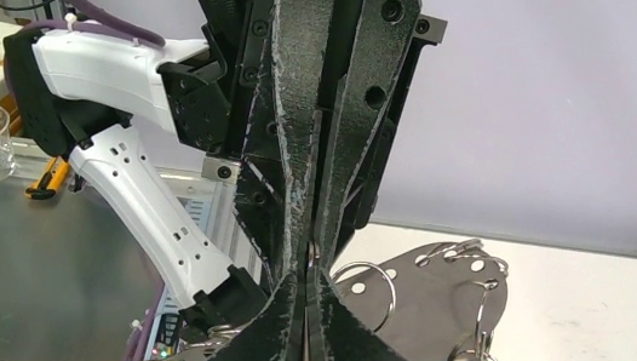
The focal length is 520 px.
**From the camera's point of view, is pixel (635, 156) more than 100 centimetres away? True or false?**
False

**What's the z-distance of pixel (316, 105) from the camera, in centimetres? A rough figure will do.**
19 centimetres

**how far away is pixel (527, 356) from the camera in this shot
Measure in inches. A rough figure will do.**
28 inches

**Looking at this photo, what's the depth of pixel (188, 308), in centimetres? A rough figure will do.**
55 centimetres

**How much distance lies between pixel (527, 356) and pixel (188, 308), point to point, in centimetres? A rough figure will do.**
47 centimetres

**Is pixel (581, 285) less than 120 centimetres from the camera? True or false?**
True

